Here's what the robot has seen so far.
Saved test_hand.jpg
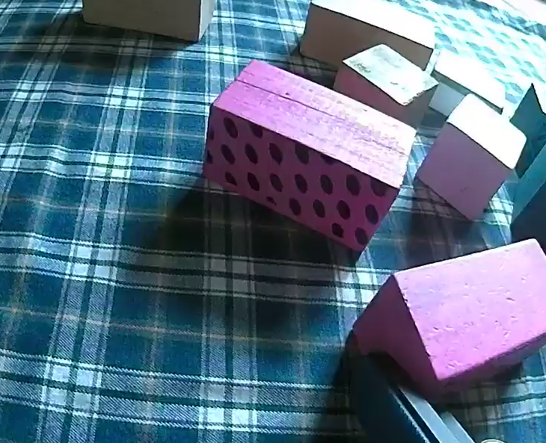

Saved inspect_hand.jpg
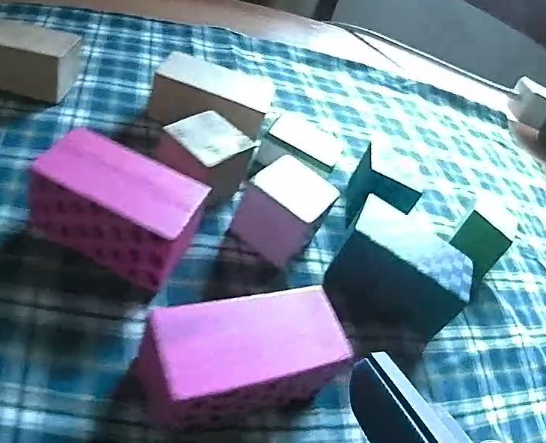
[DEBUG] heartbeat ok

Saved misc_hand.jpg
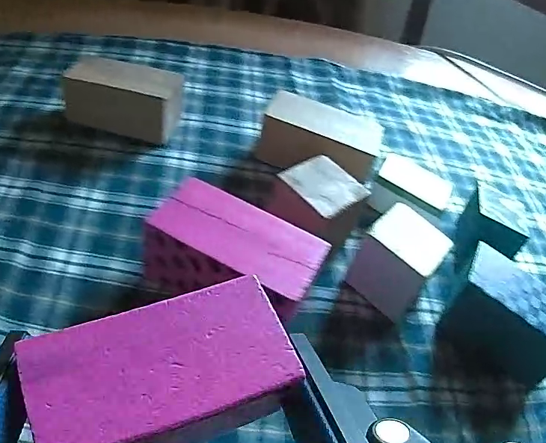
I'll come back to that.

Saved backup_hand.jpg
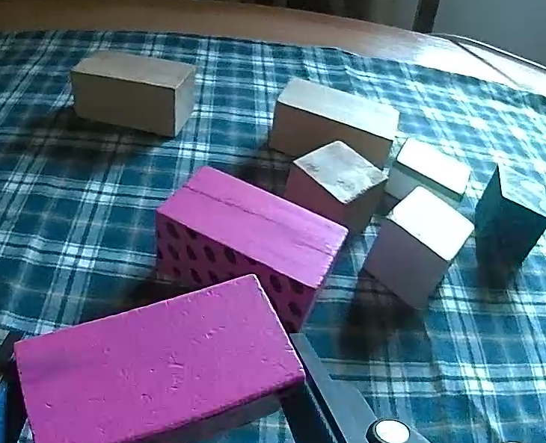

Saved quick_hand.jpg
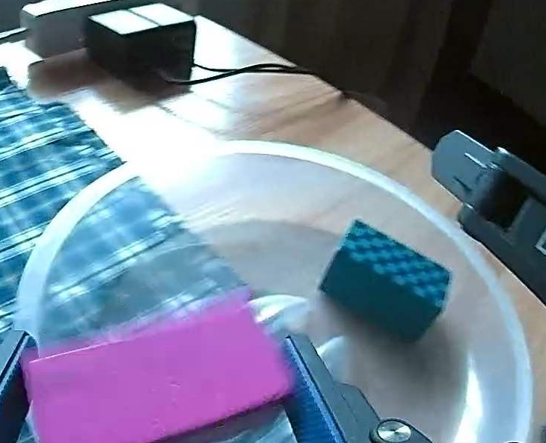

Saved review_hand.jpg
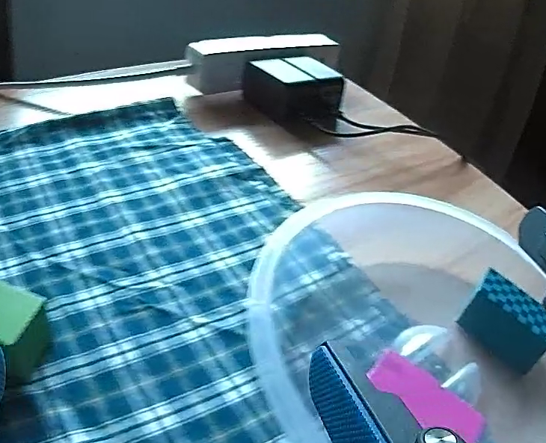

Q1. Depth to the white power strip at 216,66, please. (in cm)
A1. About 41.1cm.

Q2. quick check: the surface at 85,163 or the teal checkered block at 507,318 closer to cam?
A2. The teal checkered block at 507,318.

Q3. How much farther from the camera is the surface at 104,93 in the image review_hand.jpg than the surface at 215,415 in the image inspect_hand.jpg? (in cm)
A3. 27.3cm.

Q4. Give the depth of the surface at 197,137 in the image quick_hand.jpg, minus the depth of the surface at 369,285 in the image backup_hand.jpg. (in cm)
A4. 12.6cm.

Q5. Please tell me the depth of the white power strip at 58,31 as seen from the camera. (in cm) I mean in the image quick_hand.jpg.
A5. About 33.7cm.

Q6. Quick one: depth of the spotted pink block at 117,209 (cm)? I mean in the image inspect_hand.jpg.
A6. About 14.4cm.

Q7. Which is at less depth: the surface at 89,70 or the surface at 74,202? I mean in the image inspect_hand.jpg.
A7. The surface at 74,202.

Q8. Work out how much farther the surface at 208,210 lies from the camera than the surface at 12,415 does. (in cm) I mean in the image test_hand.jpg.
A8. About 5.2cm.

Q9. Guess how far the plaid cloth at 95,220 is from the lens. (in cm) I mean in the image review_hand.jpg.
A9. About 26.7cm.

